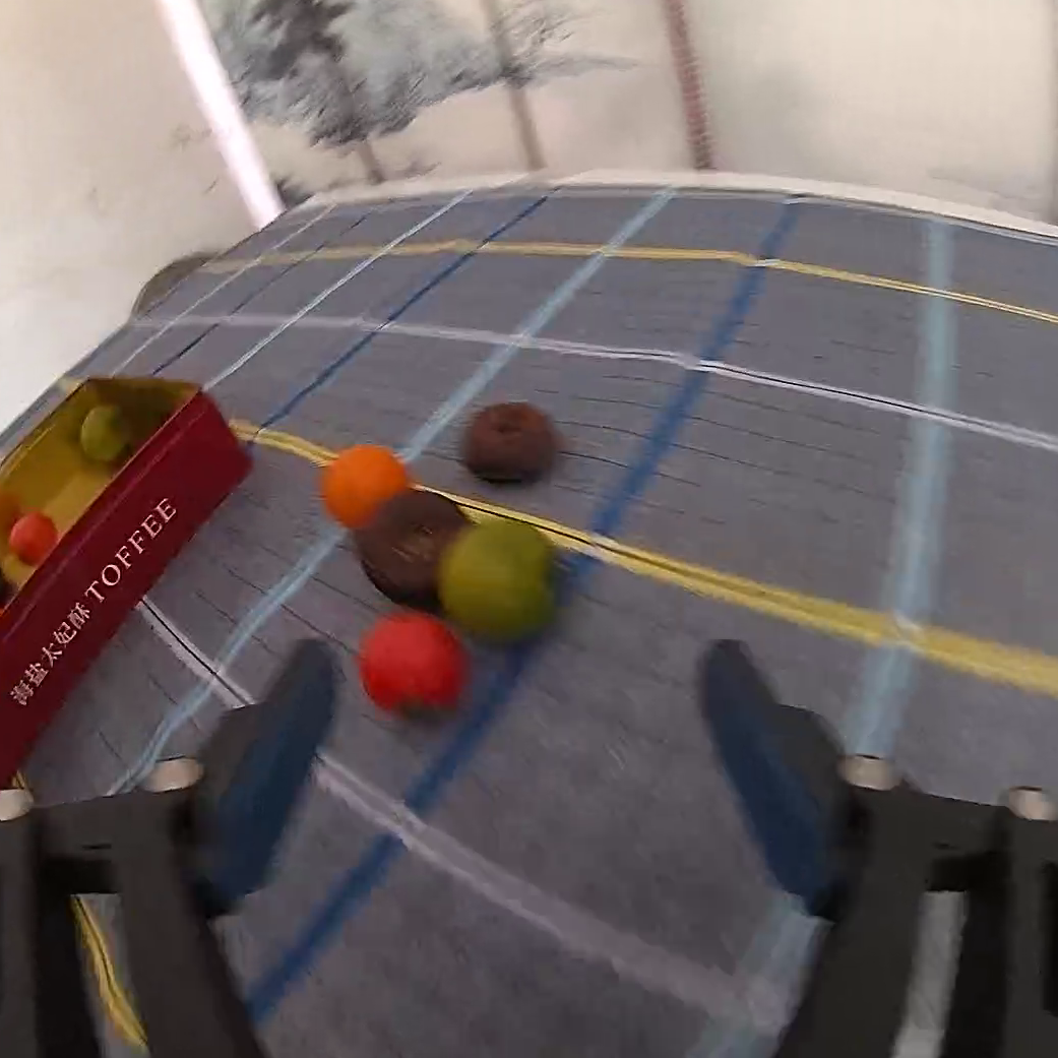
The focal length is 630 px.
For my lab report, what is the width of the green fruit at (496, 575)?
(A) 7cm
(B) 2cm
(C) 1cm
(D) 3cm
D
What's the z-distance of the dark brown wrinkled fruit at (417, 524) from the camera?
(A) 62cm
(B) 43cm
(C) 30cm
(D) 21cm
D
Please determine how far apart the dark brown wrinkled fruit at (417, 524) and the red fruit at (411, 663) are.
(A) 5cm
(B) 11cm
A
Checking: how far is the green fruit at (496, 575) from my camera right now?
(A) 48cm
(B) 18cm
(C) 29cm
B
